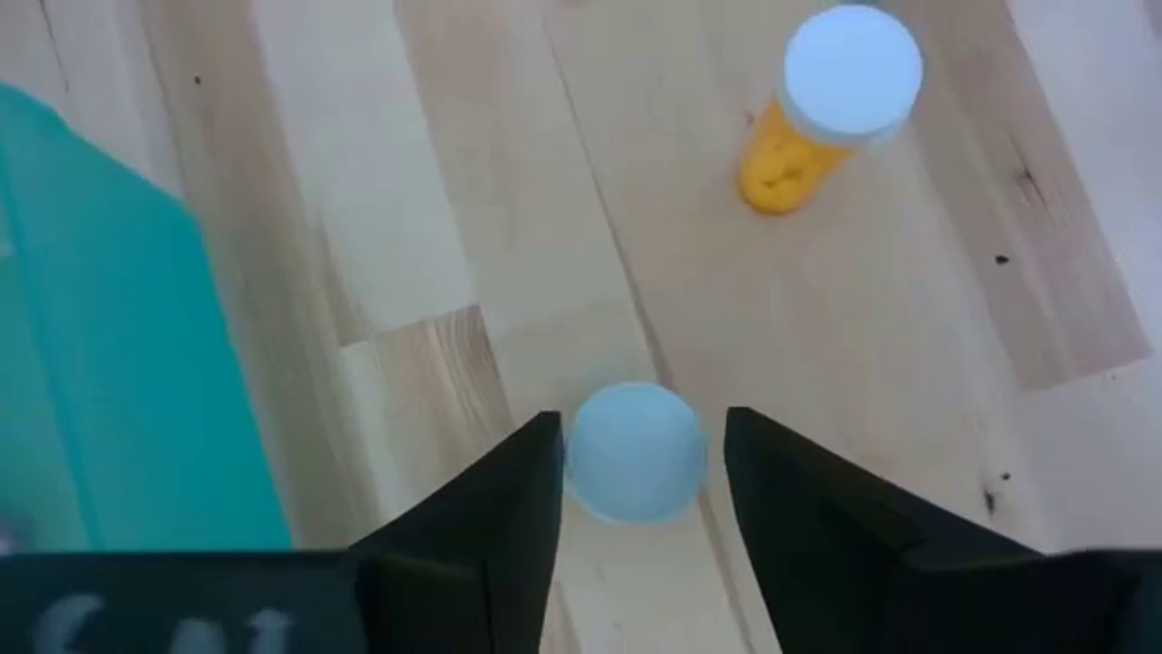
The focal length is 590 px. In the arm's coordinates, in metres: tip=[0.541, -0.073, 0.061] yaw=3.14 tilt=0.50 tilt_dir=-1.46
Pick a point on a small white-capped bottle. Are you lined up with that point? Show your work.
Small white-capped bottle: pixel (632, 453)
Going straight down, the gripper lands at: (640, 435)
Offset right in the image ≈ -0.002 m
Offset up in the image ≈ -0.003 m
Image right, in the arm's axes = (cos(yaw), sin(yaw)) = (cos(3.14), sin(3.14)) = (-1.000, 0.002)
Image up, in the arm's axes = (-sin(yaw), cos(yaw)) = (-0.002, -1.000)
Move = offset right × image right + offset up × image up = -0.002 × (-1.000, 0.002) + (-0.003) × (-0.002, -1.000) = (0.002, 0.003) m
Goal = tip + move = (0.541, -0.073) + (0.002, 0.003) = (0.543, -0.070) m
Length of the move = √(0.002² + 0.003²) = 0.004 m
Lined up (within 0.02 m)? 0.004 < 0.02, so yes
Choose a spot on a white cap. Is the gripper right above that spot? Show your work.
White cap: pixel (839, 100)
Going straight down, the gripper lands at: (640, 435)
Offset right in the image ≈ 0.040 m
Offset up in the image ≈ 0.063 m
Image right, in the arm's axes = (cos(yaw), sin(yaw)) = (cos(3.14), sin(3.14)) = (-1.000, 0.002)
Image up, in the arm's axes = (-sin(yaw), cos(yaw)) = (-0.002, -1.000)
Move = offset right × image right + offset up × image up = 0.040 × (-1.000, 0.002) + 0.063 × (-0.002, -1.000) = (-0.040, -0.063) m
Goal = tip + move = (0.541, -0.073) + (-0.040, -0.063) = (0.501, -0.136) m
Length of the move = √((-0.040)² + (-0.063)²) = 0.075 m
Lined up (within 0.02 m)? 0.075 ≥ 0.02, so no
